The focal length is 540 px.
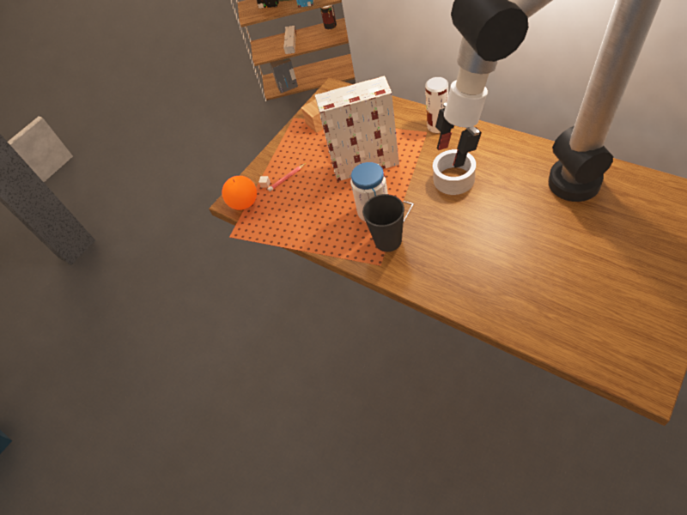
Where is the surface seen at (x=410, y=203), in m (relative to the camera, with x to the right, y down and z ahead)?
(0.154, -0.123, 1.238)

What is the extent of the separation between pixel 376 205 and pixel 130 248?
166.8 centimetres

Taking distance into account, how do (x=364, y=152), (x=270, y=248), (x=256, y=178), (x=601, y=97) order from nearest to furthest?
(x=601, y=97) < (x=364, y=152) < (x=256, y=178) < (x=270, y=248)

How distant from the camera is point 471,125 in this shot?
3.034 ft

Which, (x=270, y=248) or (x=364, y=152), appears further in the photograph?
(x=270, y=248)

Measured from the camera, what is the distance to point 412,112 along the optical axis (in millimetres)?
1416

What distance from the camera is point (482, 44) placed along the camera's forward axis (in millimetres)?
790

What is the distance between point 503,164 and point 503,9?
543 mm

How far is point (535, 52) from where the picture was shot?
1.282m

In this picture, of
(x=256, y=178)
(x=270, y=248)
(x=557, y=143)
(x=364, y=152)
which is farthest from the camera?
(x=270, y=248)

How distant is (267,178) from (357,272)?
36.1 cm

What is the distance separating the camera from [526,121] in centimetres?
145.0

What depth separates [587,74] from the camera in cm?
124.9

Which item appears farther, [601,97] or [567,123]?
[567,123]

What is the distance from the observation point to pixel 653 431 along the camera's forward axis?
65.63 inches

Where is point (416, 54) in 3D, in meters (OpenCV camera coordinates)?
(0.201, -0.557, 1.486)

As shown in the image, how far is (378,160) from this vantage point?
1.290 metres

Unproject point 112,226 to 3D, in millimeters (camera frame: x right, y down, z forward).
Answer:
(-1085, -147, 2549)

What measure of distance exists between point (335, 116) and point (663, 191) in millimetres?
715

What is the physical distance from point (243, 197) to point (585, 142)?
29.11 inches

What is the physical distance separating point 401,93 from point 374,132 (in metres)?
0.479

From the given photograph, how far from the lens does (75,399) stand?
205.5 cm

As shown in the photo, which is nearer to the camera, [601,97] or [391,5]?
[601,97]
